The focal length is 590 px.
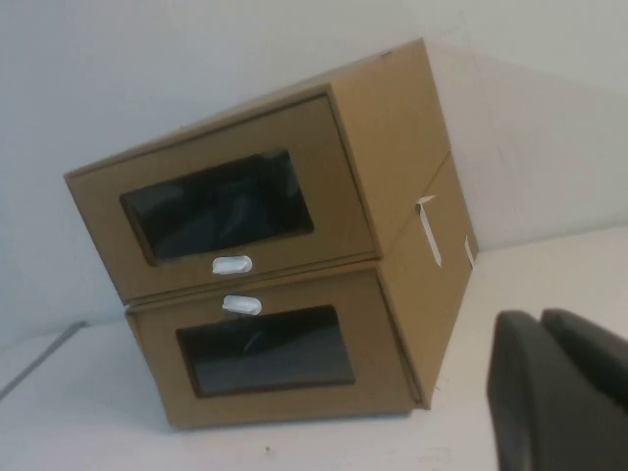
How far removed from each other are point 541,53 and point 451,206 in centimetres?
20.5

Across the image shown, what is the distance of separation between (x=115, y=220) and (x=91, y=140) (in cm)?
44.9

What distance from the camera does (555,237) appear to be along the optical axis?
2.576 feet

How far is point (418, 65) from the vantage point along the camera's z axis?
687 mm

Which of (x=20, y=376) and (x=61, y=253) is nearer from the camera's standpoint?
(x=20, y=376)

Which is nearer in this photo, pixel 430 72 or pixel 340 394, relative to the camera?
pixel 340 394

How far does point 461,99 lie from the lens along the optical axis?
2.468ft

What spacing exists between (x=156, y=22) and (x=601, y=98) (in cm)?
59.4

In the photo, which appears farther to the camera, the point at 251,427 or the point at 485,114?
the point at 485,114

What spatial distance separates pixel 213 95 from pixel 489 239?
1.449 feet

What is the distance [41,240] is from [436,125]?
740 mm

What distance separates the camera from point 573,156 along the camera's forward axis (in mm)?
737

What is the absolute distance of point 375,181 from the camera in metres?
0.491

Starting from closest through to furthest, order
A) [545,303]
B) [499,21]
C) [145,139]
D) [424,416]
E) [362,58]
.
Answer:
1. [424,416]
2. [545,303]
3. [499,21]
4. [362,58]
5. [145,139]

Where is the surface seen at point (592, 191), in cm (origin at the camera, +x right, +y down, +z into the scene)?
(35.9, -7.1, 74.7)

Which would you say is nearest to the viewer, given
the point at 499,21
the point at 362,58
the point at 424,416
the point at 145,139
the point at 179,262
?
the point at 424,416

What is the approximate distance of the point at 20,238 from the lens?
1.091m

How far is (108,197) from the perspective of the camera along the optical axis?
554mm

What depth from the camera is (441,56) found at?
739 millimetres

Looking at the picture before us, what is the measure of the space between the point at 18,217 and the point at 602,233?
3.101ft

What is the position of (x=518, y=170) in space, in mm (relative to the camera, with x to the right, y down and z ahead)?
(274, -101, 766)

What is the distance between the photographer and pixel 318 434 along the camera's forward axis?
1.768 ft

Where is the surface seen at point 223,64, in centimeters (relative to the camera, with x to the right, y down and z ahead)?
(-11.5, -26.0, 83.6)
